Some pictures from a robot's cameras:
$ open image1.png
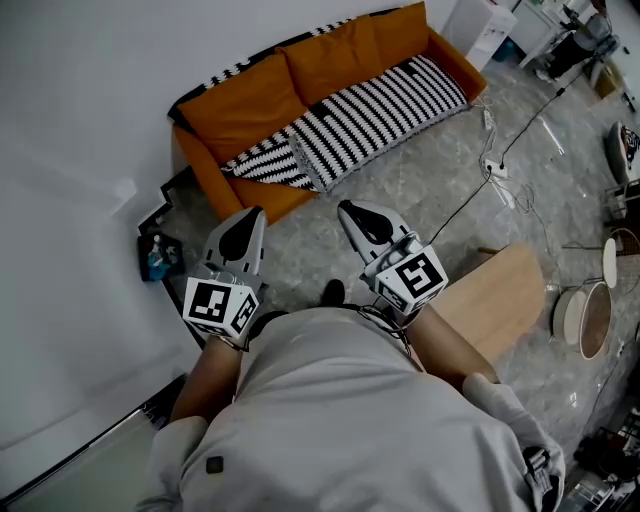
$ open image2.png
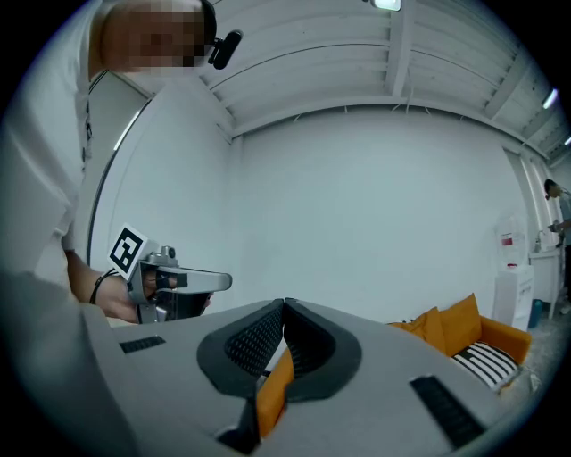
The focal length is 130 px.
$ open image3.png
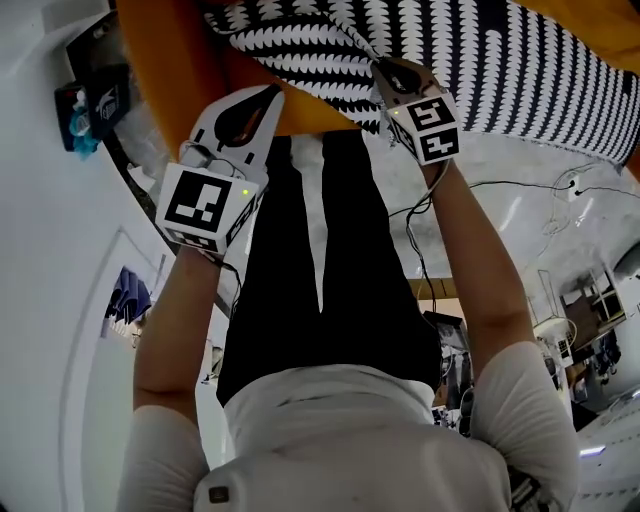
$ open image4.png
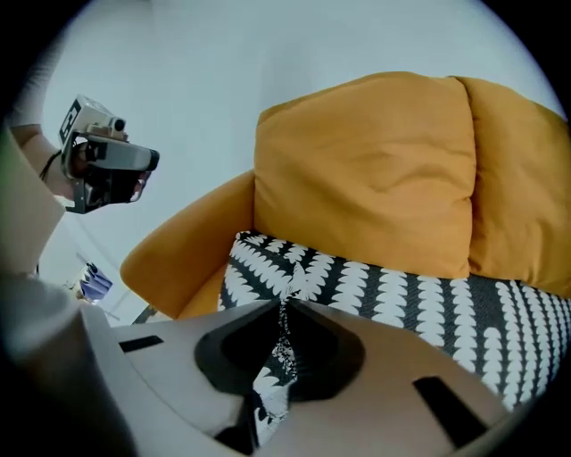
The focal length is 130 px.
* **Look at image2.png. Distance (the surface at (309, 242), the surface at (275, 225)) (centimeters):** 31
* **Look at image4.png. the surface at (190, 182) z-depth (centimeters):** 79
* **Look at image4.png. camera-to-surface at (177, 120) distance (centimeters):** 56
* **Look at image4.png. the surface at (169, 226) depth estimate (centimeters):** 24
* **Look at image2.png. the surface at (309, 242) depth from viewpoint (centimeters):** 100
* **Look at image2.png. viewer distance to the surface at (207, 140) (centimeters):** 103
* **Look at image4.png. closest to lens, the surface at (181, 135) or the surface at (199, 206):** surface at (199, 206)
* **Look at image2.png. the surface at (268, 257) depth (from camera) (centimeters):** 106
